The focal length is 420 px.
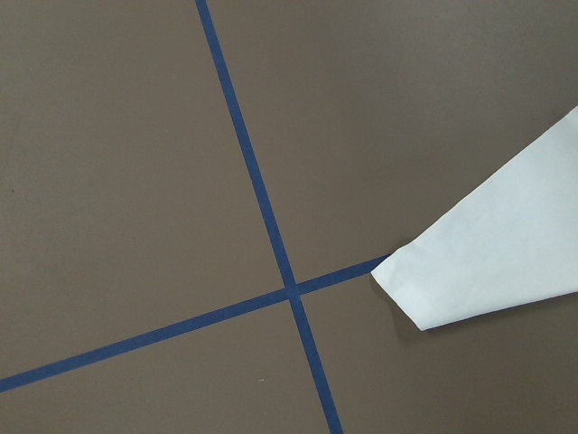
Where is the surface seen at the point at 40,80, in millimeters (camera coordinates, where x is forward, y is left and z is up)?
(389, 232, 129)

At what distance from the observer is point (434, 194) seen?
0.37 meters

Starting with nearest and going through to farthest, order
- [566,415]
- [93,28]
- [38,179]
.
[566,415] → [38,179] → [93,28]

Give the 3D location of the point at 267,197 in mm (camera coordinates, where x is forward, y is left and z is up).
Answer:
(367, 19, 19)

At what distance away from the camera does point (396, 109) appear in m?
0.38

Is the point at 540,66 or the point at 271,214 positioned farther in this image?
the point at 540,66

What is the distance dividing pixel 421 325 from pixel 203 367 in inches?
7.08

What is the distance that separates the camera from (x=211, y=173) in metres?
0.37

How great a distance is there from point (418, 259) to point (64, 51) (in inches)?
14.78

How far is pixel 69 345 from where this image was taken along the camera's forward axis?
0.35 meters

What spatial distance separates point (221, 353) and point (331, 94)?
0.25 m

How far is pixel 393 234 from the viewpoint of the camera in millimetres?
361

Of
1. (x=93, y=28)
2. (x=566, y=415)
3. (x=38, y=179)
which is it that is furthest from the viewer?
(x=93, y=28)

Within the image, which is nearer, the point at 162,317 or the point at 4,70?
the point at 162,317

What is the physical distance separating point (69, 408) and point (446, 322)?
31.3 cm

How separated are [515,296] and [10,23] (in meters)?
0.52

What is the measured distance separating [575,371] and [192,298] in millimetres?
320

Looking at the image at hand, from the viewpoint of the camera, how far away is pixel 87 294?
0.35 m

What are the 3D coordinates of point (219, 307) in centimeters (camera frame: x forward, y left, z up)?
(35.1, 5.9, -7.4)

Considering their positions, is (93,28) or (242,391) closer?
(242,391)

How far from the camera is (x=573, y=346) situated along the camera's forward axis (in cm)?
34.4

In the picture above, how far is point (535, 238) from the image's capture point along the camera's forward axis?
357 mm

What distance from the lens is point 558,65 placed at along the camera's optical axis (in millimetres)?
388
